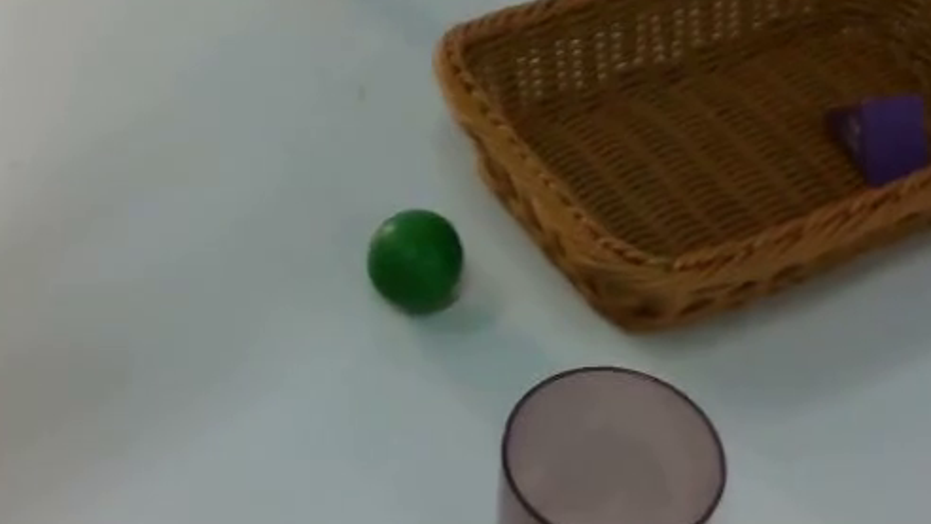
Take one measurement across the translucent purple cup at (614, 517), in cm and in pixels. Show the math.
Physical size ≈ 6.3 cm
Endpoints: (498, 511), (708, 523)
Apparent size = √((708 - 498)² + (523 - 511)²) = 210 px
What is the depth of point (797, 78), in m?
0.629
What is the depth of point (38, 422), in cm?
48.6
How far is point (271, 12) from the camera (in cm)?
68.3
